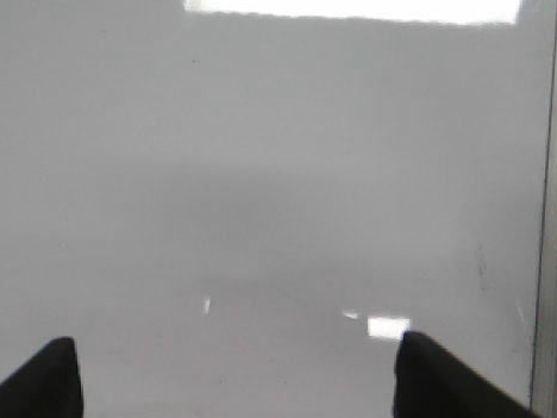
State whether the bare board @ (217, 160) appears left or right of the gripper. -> Left.
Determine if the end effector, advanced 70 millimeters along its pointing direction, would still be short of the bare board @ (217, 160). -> Yes.
